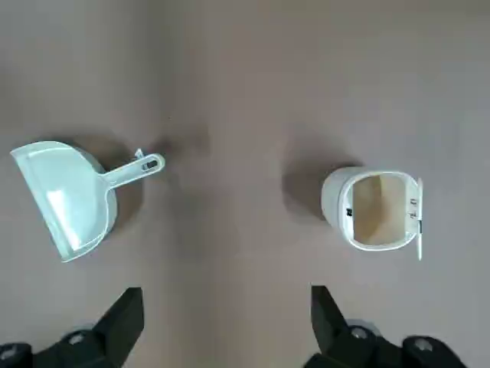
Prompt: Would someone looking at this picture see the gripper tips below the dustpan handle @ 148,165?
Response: Yes.

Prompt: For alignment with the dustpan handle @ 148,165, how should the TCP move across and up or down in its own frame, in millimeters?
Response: 160 mm left / 48 mm up.

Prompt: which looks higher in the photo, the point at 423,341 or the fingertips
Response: The fingertips.

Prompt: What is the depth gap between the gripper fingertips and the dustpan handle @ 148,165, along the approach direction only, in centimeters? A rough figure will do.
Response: 36 cm.

